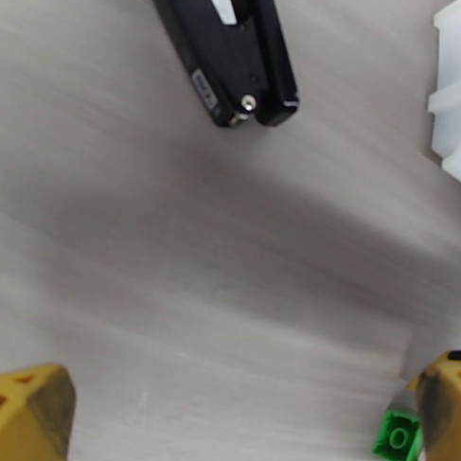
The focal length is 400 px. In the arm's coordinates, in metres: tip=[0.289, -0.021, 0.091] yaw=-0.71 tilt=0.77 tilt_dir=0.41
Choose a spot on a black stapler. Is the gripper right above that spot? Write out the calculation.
Black stapler: at (220, 30)
Going straight down, the gripper lands at: (168, 346)
Gap right in the picture ≈ 0.010 m
Gap up in the picture ≈ 0.138 m
Picture right, in the arm's axes = (cos(yaw), sin(yaw)) = (cos(-0.71), sin(-0.71)) = (0.758, -0.652)
Picture up, in the arm's axes = (-sin(yaw), cos(yaw)) = (0.652, 0.758)
Move = gap right · picture right + gap up · picture up = 0.010 · (0.758, -0.652) + 0.138 · (0.652, 0.758) = (0.098, 0.098) m
Goal = tip + move = (0.289, -0.021) + (0.098, 0.098) = (0.387, 0.077) m
Length of the move = √(0.098² + 0.098²) = 0.139 m
Lined up (within 0.02 m)? 0.139 ≥ 0.02, so no
